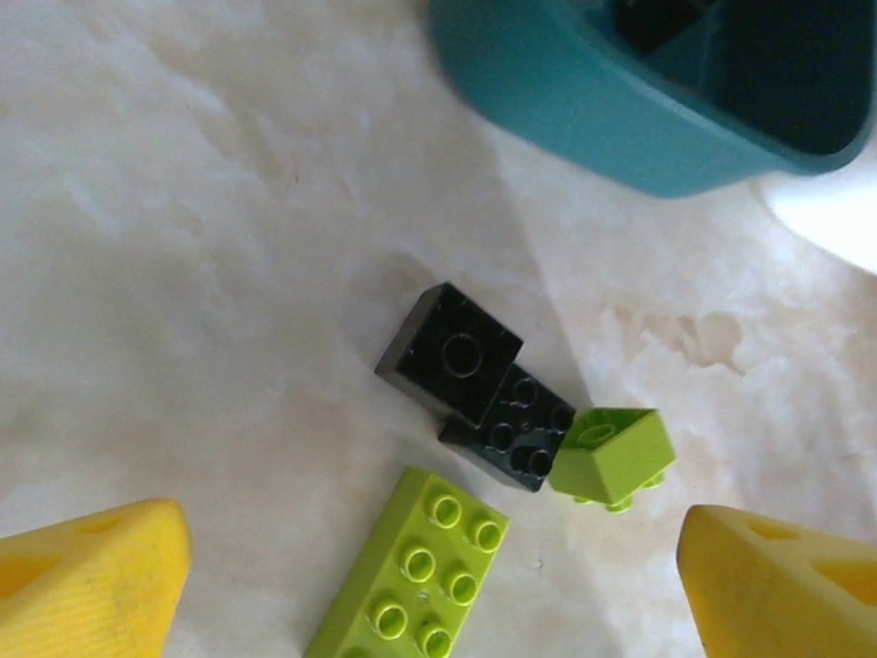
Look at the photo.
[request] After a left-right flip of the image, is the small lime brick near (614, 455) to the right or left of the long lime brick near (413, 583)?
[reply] left
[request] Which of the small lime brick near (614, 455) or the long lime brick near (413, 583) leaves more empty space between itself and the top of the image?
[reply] the long lime brick
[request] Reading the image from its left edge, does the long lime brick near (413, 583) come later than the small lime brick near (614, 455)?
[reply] no
